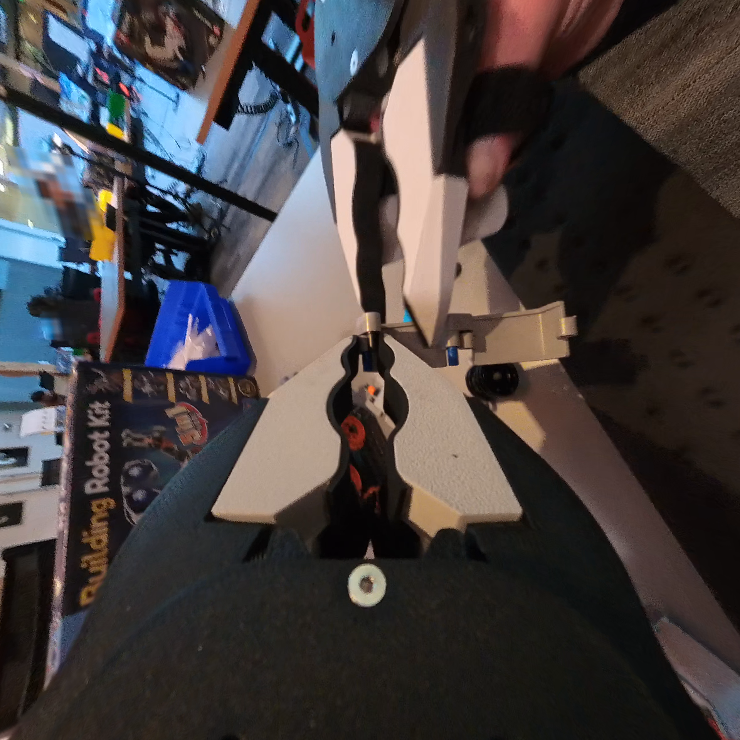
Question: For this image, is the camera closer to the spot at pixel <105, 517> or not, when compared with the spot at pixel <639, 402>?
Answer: no

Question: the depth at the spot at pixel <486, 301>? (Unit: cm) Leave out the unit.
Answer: 25.2

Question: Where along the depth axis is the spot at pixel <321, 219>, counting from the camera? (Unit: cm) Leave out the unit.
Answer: 42.4

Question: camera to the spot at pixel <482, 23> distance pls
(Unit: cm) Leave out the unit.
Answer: 9.2

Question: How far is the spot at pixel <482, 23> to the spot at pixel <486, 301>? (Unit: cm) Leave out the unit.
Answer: 17.8

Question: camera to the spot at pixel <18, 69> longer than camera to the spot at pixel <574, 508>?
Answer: yes

